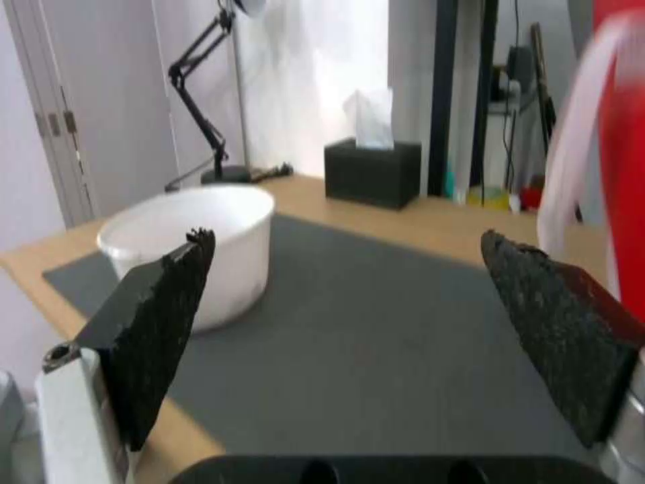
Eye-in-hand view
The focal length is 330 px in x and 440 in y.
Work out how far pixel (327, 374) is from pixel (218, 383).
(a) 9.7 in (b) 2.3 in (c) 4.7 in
c
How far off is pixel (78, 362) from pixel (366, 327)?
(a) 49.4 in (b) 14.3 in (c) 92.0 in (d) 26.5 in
b
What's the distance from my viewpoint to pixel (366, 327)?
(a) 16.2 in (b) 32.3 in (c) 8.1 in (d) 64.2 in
a
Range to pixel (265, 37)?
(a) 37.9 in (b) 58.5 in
a
